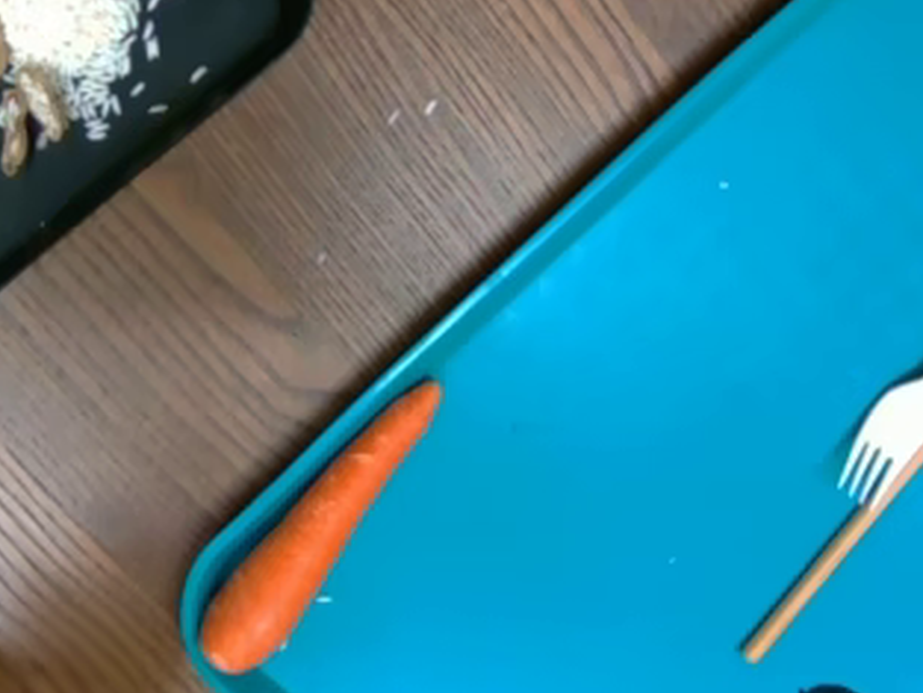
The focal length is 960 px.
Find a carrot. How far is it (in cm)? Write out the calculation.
Pixel: (258, 606)
Edges: (216, 664), (428, 381)
Apparent size = √((428 - 216)² + (664 - 381)²) = 354 px
Actual size ≈ 13.4 cm
Depth = focal length × actual size / apparent size = 960 × 13.4 / 354 = 36.3 cm
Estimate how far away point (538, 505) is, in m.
0.383
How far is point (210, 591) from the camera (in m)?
0.376
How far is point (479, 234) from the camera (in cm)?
35.5
